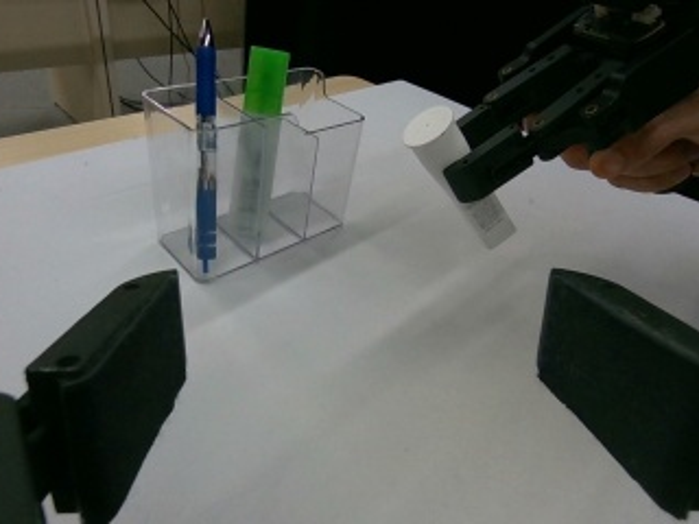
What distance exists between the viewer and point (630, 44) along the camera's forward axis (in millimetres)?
215

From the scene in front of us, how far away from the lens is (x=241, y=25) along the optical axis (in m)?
1.796

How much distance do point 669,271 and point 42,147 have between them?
55.2cm

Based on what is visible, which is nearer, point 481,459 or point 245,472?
point 245,472

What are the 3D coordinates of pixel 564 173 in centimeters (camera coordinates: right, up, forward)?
(22.4, 9.2, 50.5)

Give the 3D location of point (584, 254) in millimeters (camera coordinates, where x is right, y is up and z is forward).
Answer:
(187, 6, 387)

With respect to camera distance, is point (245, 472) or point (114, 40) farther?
point (114, 40)

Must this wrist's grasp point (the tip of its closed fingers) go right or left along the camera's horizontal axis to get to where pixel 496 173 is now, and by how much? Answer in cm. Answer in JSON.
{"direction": "right", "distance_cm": 6.7}

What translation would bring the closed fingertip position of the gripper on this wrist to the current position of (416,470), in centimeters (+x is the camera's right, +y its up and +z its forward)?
(2.6, -8.8, 10.2)

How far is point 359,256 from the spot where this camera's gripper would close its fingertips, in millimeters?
222

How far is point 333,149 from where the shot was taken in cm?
30.1

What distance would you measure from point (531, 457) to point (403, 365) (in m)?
0.076

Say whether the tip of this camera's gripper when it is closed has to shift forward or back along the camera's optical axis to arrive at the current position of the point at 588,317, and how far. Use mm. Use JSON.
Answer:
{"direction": "back", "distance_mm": 25}

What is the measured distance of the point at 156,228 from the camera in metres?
0.322

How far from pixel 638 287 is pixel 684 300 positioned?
32mm

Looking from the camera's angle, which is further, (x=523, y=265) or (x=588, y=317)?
(x=523, y=265)

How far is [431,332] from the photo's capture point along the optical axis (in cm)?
28.7

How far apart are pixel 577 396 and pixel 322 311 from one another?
204 mm

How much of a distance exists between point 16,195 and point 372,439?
0.300 m

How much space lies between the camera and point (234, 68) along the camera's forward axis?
188.7 cm

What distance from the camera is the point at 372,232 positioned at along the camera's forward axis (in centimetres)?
36.2

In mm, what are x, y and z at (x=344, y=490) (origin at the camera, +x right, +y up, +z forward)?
(-3, -98, 203)

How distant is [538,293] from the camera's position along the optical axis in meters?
0.336

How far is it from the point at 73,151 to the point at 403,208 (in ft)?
1.013

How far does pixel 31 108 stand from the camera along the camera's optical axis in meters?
1.919

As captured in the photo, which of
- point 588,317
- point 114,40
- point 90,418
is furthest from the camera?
point 114,40

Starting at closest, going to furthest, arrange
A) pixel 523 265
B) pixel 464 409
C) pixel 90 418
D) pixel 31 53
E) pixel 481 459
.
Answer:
1. pixel 90 418
2. pixel 481 459
3. pixel 464 409
4. pixel 523 265
5. pixel 31 53
